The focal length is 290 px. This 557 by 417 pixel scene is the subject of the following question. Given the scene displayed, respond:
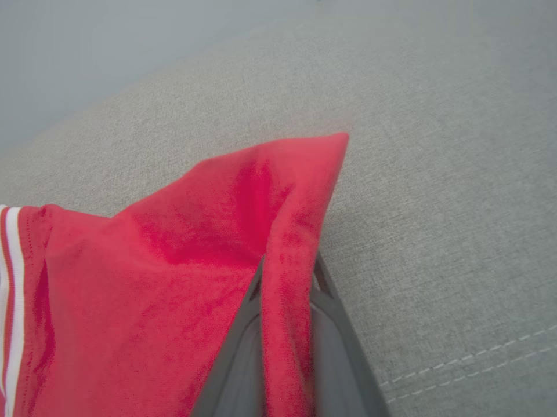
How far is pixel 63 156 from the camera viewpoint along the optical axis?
0.31 meters

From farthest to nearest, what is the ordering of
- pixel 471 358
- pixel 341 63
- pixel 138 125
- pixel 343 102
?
pixel 138 125, pixel 341 63, pixel 343 102, pixel 471 358

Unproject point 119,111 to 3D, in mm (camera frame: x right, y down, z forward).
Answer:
(-185, -112, 343)

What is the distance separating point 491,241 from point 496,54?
0.483 feet

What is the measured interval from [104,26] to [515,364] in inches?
32.40

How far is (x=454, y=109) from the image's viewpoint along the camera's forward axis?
173 mm

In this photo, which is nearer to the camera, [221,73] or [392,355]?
[392,355]

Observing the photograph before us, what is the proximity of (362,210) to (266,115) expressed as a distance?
11.6 cm

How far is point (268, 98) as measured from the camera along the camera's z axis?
0.784 feet

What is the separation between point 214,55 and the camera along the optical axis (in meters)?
0.36

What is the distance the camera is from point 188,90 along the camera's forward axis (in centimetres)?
30.7

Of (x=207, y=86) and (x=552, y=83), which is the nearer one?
(x=552, y=83)

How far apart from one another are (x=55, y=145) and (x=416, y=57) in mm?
396

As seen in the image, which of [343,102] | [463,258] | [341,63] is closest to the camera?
[463,258]

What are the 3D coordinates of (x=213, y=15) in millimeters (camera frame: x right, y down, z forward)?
(-143, -422, 657)

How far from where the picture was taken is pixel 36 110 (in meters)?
0.72

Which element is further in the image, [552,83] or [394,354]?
[552,83]

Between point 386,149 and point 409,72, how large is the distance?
7.8 cm

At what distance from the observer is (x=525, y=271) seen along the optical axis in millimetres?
111

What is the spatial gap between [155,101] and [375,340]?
1.046ft

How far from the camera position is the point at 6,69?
0.65 m

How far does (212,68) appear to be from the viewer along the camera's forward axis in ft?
1.08

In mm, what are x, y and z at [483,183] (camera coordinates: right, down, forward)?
(102, -13, 139)
